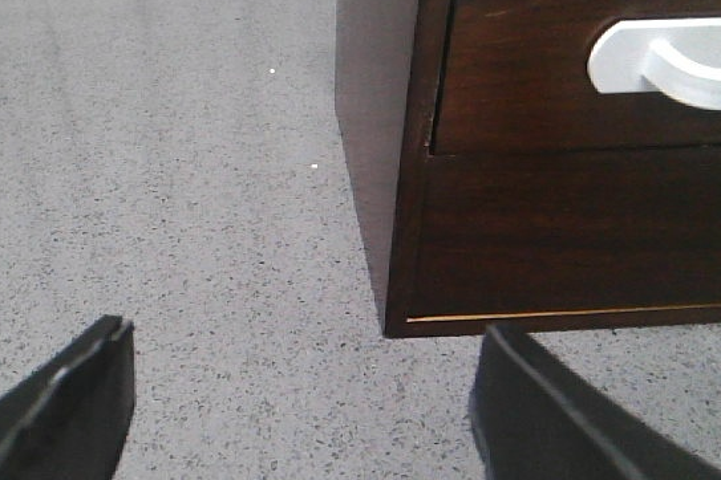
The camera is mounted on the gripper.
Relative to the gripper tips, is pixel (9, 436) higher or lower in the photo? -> Lower
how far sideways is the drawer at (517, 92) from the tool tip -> Right 8.7 cm
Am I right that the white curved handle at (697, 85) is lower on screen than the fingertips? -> No
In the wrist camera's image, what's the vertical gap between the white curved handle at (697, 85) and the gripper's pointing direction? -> Up 2.1 cm
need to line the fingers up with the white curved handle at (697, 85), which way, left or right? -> Right
